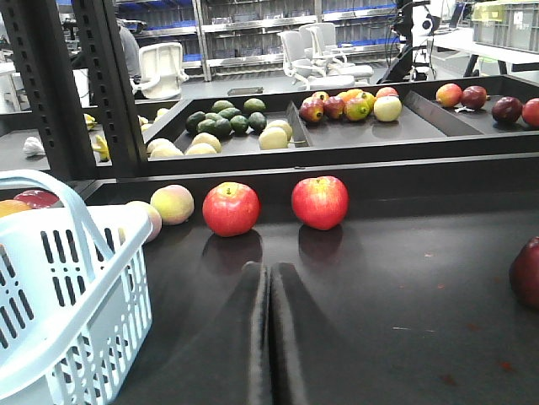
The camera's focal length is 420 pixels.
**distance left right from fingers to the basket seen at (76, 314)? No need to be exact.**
14 cm to the left

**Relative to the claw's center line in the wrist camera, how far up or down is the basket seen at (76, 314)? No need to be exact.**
13 cm down

